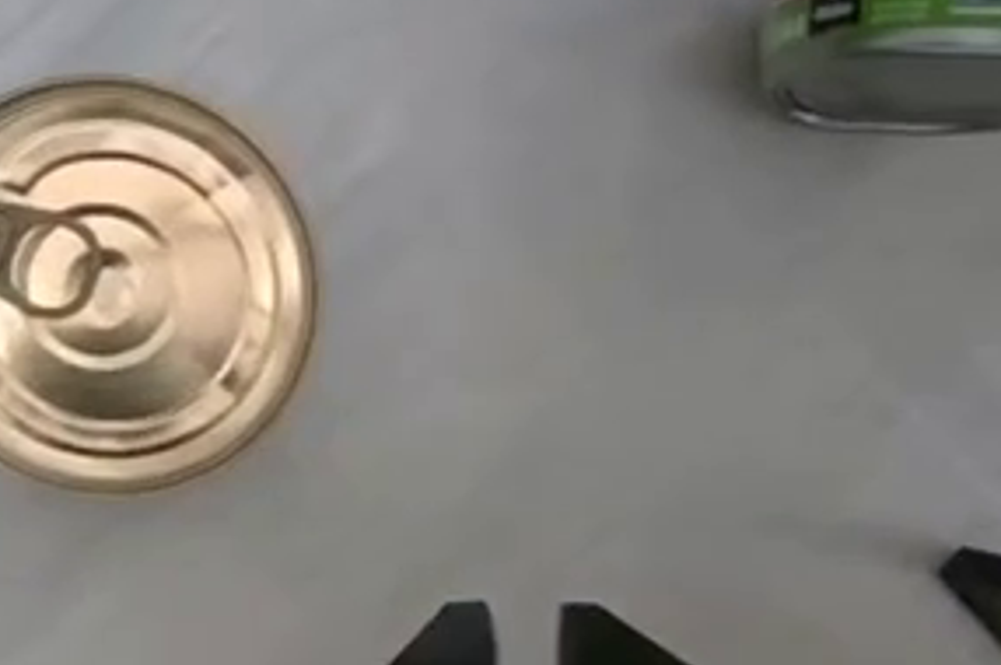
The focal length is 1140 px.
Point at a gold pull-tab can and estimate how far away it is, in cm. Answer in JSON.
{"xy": [106, 278], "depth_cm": 23.4}
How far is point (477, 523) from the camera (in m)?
0.306
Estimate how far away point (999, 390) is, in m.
0.349
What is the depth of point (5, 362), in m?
0.228
